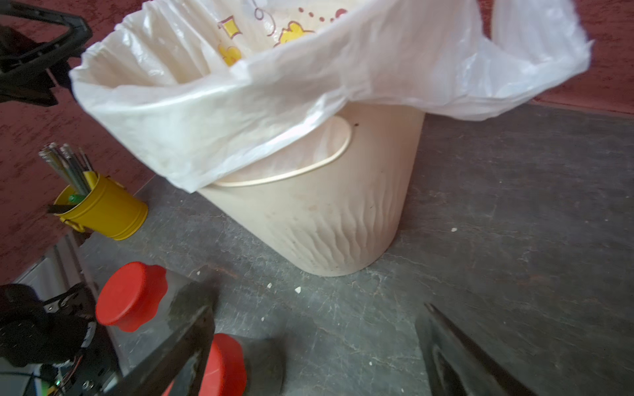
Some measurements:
If the gripper shifted slightly right, as seen from its camera, would its distance to the red lid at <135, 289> become smaller or larger?
Larger.
If the gripper moves right in the camera's view, relative to the red lid is it heading toward it or away from it?
Away from it.
The white bag at <201, 116> sits toward which compass direction, west or east, if this photo was taken with the camera level and looking north?
West.
